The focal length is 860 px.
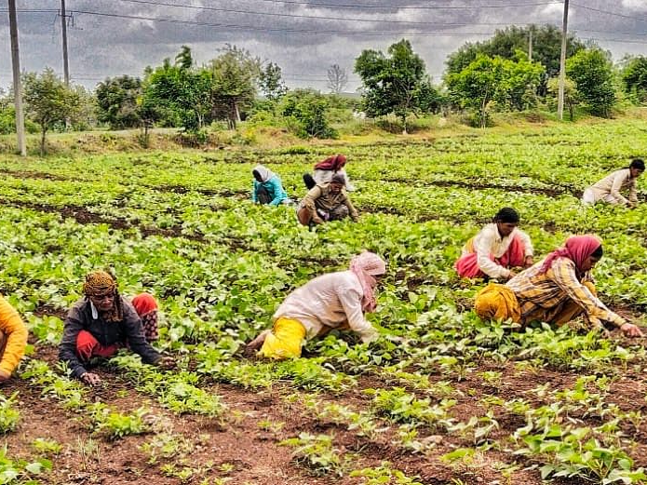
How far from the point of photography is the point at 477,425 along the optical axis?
17.8 feet

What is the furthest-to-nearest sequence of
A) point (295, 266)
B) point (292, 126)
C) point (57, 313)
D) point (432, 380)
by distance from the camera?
1. point (292, 126)
2. point (295, 266)
3. point (57, 313)
4. point (432, 380)

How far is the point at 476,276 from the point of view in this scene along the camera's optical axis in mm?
9290

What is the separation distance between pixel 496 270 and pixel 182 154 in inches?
1019

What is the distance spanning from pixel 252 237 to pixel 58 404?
680cm

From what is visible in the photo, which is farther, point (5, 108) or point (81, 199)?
point (5, 108)

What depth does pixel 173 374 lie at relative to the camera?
6.41 m

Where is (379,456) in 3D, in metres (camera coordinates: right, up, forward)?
(0.32, -1.25, 5.03)

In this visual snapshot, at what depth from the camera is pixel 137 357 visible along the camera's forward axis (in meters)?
6.52

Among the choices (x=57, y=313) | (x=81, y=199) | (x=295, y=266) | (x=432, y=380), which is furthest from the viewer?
(x=81, y=199)

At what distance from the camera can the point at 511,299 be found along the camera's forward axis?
24.2 feet

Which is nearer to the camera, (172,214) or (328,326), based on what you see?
(328,326)

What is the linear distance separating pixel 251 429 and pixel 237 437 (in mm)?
145

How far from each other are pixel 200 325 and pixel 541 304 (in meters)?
2.92

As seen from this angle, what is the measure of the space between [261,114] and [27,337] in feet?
124

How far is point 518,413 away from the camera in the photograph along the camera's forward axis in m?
5.59

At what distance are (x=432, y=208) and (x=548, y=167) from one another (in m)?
8.23

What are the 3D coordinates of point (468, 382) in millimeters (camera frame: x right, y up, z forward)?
(1054, -1016, 6309)

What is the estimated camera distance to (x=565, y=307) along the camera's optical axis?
7.39 metres

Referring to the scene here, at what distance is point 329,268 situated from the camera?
10.5m

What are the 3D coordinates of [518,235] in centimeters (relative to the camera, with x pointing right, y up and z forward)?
(206, 7, 924)

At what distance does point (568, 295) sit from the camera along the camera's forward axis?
23.5ft

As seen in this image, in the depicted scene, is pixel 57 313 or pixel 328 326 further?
pixel 57 313
